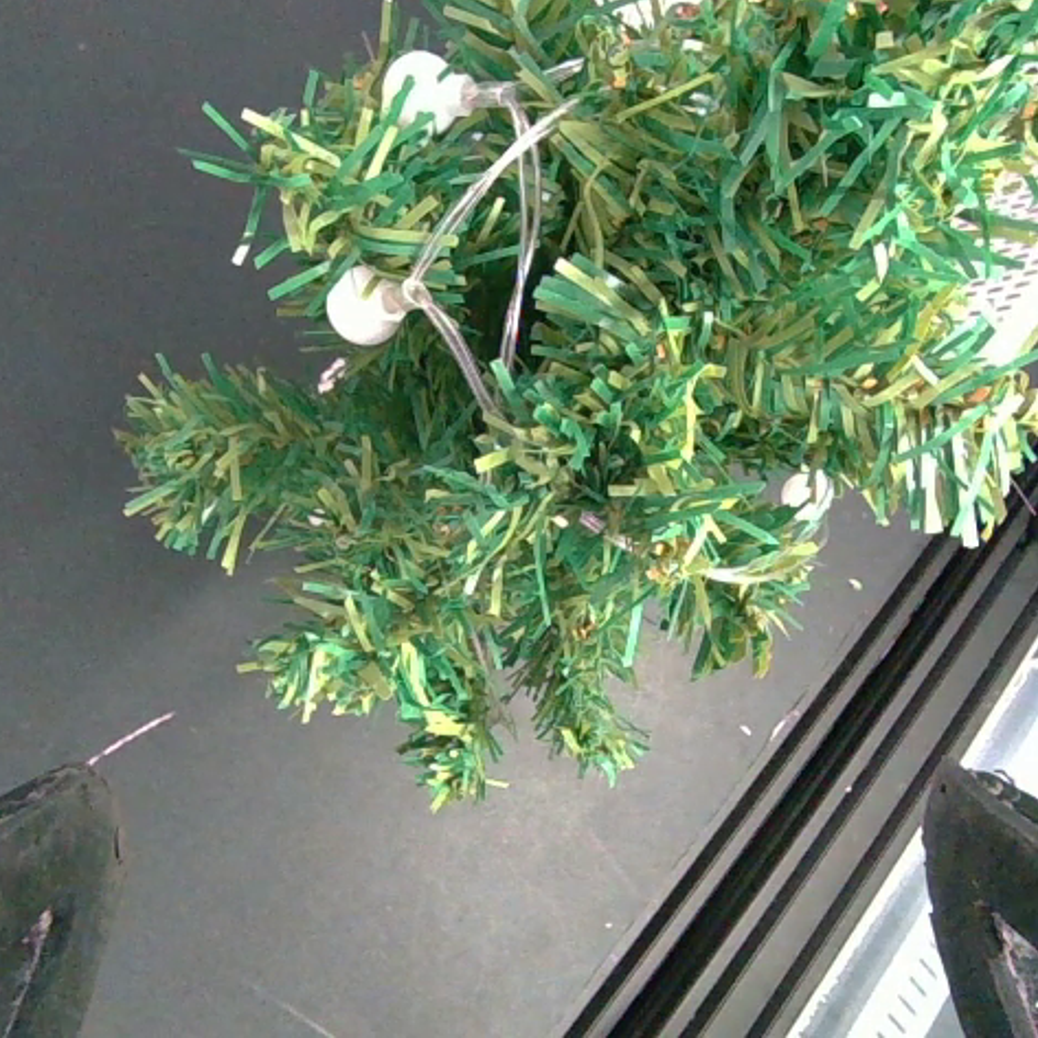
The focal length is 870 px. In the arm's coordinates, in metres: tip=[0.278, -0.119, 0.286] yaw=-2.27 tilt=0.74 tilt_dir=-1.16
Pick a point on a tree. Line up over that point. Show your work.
Tree: pixel (723, 347)
Where the gripper would land: (273, 724)
Error right in the image ≈ 0.056 m
Error up in the image ≈ 0.080 m
Image right, in the arm's axes = (cos(yaw), sin(yaw)) = (cos(-2.27), sin(-2.27)) = (-0.644, -0.765)
Image up, in the arm's axes = (-sin(yaw), cos(yaw)) = (0.765, -0.644)
Move = error right * image right + error up * image up = 0.056 * (-0.644, -0.765) + 0.080 * (0.765, -0.644) = (0.025, -0.094) m
Target = tip + move = (0.278, -0.119) + (0.025, -0.094) = (0.303, -0.213) m
Length of the move = sqrt(0.025^2 + (-0.094)^2) = 0.097 m
Lined up before moving (within 0.02 m)? 0.097 >= 0.02, so no
